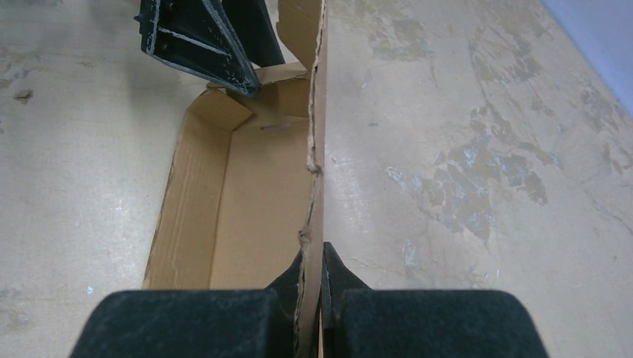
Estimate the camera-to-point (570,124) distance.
Point (570,124) has a depth from the camera of 15.1 inches.
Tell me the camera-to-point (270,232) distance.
The camera sees point (270,232) at a depth of 10.5 inches.
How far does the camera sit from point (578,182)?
From where the picture was taken, point (578,182) is about 13.7 inches away.
